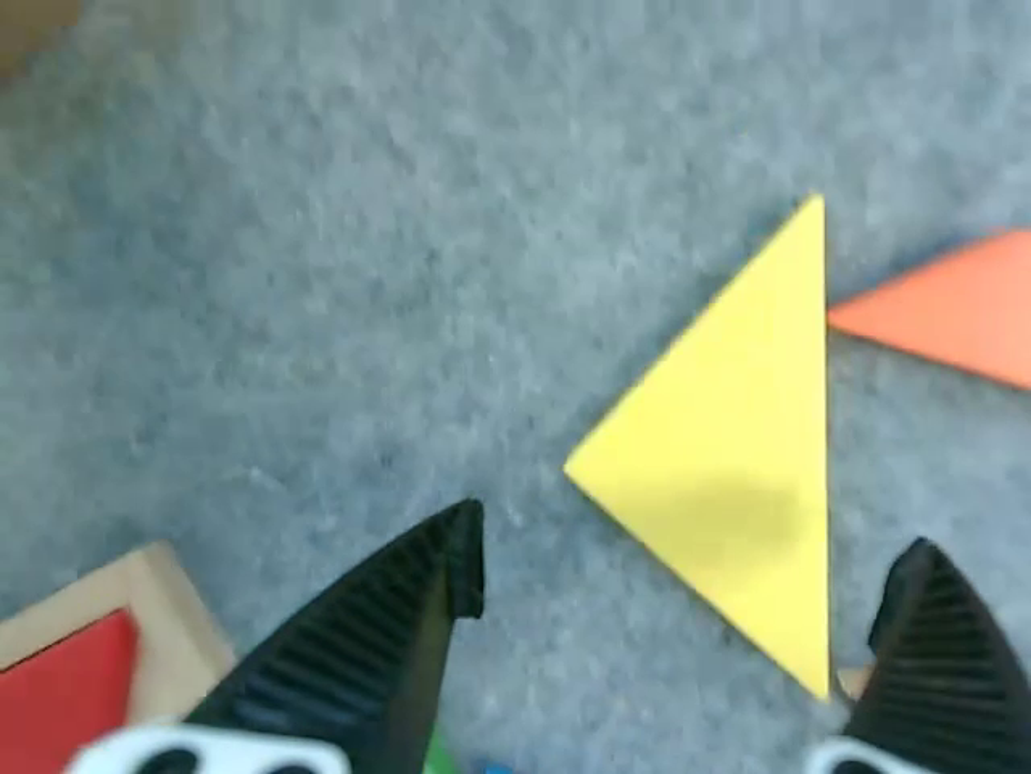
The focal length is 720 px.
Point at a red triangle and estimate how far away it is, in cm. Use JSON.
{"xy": [58, 699], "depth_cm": 17.4}
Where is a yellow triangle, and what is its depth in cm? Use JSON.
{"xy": [727, 470], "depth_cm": 13.9}
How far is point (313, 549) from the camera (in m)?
0.167
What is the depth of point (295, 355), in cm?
16.0
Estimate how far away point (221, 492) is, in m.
0.169
